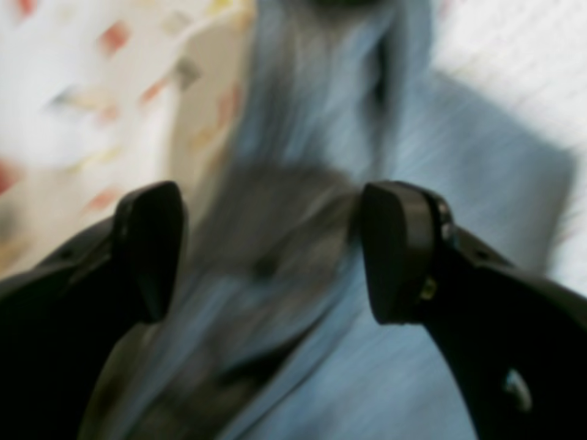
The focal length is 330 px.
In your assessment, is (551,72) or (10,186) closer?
(10,186)

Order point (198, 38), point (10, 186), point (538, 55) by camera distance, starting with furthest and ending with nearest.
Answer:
point (538, 55) > point (198, 38) > point (10, 186)

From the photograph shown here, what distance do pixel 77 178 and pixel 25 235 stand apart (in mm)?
24

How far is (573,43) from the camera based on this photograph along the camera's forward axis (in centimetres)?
34.1

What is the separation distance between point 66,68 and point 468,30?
257mm

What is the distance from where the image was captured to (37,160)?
106 mm

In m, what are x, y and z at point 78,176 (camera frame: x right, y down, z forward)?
(-0.075, -0.015, 0.112)

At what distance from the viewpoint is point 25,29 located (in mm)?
106

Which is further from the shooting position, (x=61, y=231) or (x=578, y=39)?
(x=578, y=39)

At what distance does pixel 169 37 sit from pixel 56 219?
0.267 ft

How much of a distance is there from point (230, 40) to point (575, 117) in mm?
362

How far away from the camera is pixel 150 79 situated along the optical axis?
125mm

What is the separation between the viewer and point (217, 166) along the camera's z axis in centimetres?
12.5

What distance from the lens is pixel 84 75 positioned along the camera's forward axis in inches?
4.49

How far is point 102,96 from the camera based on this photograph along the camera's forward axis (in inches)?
4.60

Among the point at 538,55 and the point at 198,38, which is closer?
the point at 198,38

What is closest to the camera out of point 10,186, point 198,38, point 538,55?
point 10,186

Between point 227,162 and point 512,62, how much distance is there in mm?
273

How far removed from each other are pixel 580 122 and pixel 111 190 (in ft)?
1.402

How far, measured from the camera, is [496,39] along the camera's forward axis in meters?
0.263

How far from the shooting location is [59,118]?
0.110 metres

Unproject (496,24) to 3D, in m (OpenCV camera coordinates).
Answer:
(0.156, -0.152, 0.264)

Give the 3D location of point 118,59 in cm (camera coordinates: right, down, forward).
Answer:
(-6.5, -5.9, 12.0)
